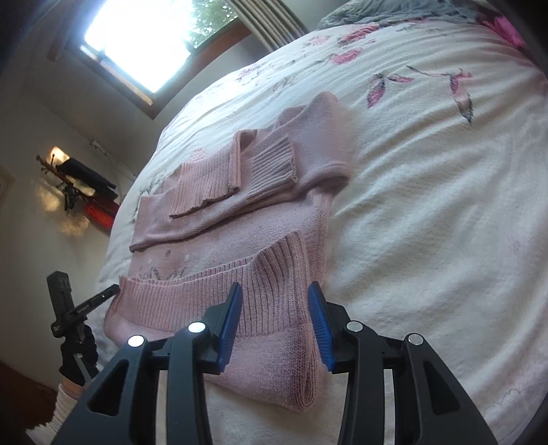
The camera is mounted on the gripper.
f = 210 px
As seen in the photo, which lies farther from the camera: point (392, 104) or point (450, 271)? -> point (392, 104)
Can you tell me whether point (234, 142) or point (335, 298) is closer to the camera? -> point (335, 298)
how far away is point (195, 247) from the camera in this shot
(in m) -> ~0.315 meters
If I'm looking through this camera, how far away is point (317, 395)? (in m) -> ~0.126 meters
